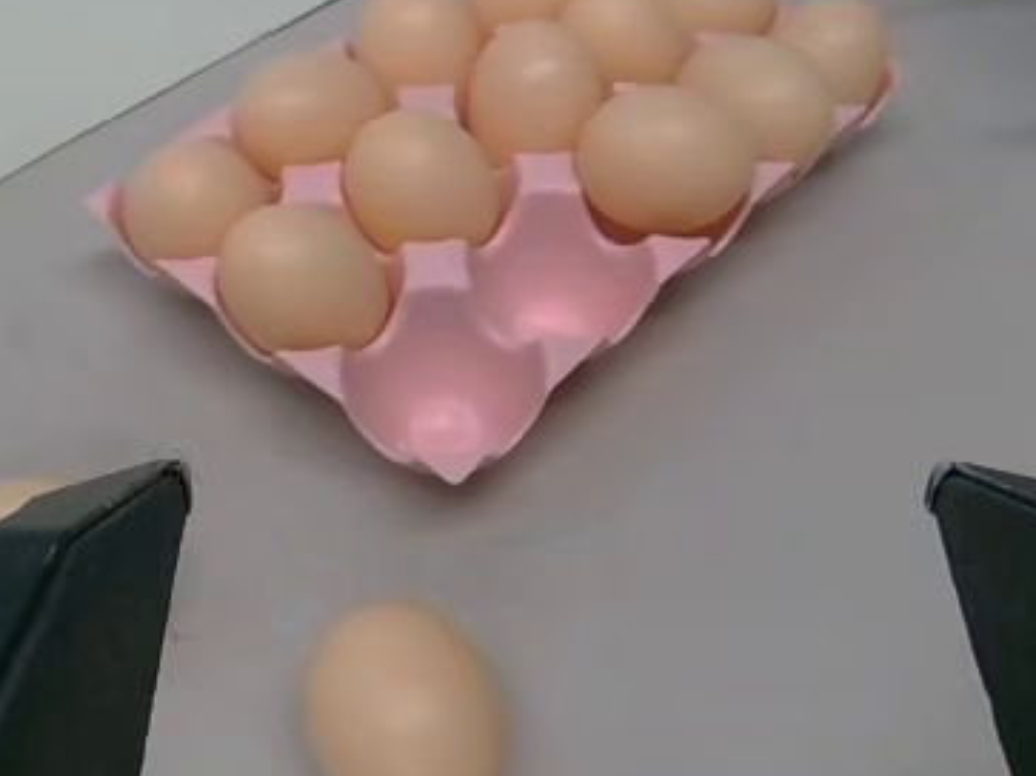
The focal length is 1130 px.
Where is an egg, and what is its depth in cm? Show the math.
Location: (406, 726)
Edge pixels: (303, 721), (506, 721)
Apparent span = 506 - 303 = 203 px
Real span ≈ 3.8 cm
Distance from the camera = focal length * real span / apparent span = 1130 * 3.8 / 203 = 21.2 cm
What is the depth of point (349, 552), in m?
0.261
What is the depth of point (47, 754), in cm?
6.8
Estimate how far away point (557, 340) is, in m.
0.268
